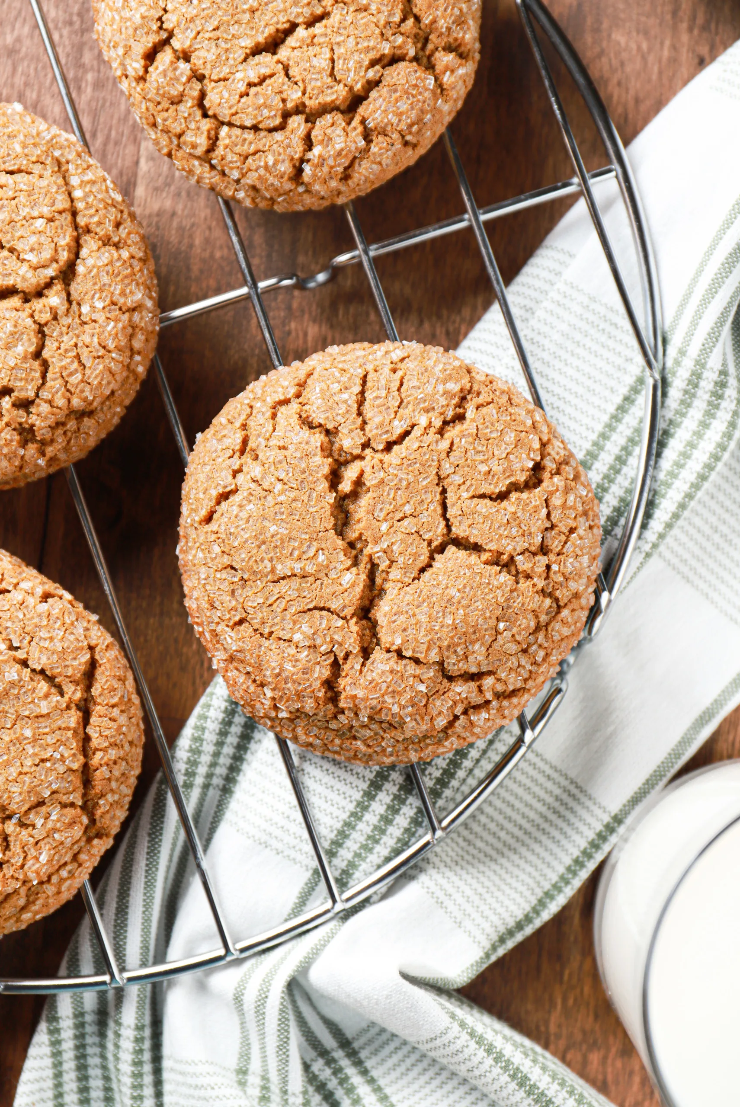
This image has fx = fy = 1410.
**Question:** Set the gripper width for the round cookie located at <385, 551>: how wide is it, in meters? Format: JSON
**Answer:** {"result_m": 0.076}

